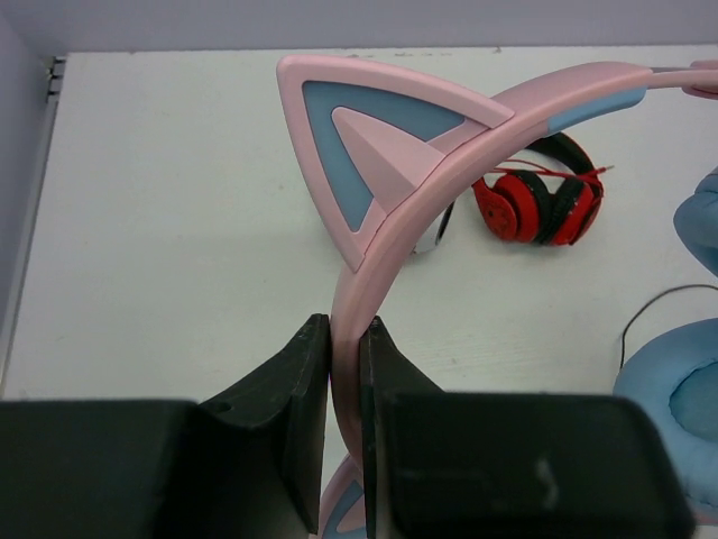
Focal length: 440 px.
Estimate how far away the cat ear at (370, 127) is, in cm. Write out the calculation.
Real size ≈ 4.1 cm
Edge pixels: (299, 55), (423, 181)
Size in the image = √((423 − 299)² + (181 − 55)²) = 177 px
Depth = focal length × real size / size in the image = 440 × 4.1 / 177 = 10.2 cm
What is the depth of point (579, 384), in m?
0.513
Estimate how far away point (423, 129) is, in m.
0.105
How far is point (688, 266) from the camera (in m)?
0.576
